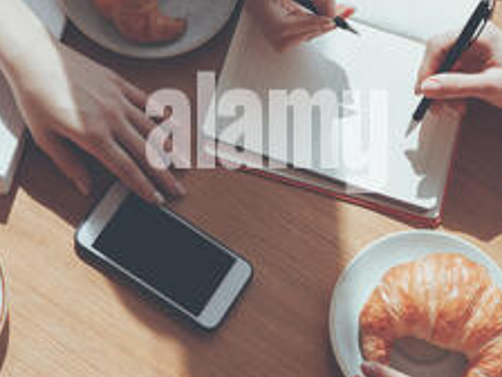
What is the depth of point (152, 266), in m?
0.836
